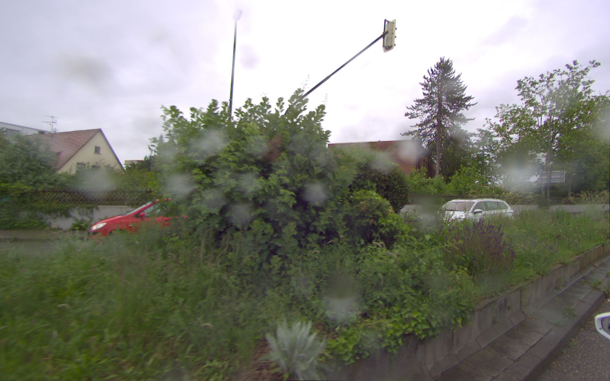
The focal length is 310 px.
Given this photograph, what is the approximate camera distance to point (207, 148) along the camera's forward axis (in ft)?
11.3

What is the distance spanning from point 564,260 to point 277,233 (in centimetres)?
480

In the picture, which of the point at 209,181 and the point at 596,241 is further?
the point at 596,241

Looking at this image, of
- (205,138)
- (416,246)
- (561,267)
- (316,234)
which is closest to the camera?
(205,138)

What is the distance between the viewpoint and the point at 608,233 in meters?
8.68

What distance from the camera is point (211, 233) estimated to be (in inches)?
131

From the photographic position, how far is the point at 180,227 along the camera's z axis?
3.67m

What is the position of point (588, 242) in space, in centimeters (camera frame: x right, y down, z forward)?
(613, 104, 681)

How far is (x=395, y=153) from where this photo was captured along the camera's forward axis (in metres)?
42.9

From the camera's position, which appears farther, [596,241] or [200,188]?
[596,241]

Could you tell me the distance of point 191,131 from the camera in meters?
3.42

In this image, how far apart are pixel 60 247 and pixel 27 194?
12681mm

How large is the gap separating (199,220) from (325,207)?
1.35 m

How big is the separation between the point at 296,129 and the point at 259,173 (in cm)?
75

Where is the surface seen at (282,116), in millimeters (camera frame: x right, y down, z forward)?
(-356, -1061, 4556)

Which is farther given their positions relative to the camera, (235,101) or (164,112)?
(235,101)

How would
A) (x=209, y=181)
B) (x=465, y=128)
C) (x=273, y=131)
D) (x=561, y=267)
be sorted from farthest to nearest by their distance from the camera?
(x=465, y=128) → (x=561, y=267) → (x=273, y=131) → (x=209, y=181)

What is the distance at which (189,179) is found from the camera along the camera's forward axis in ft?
10.3

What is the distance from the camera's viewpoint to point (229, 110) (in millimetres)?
3540

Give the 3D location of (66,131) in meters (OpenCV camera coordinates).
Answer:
(-34.14, -8.37, 44.34)

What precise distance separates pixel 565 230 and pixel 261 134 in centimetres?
783

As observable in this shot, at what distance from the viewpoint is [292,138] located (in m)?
3.70

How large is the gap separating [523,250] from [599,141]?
4100 cm
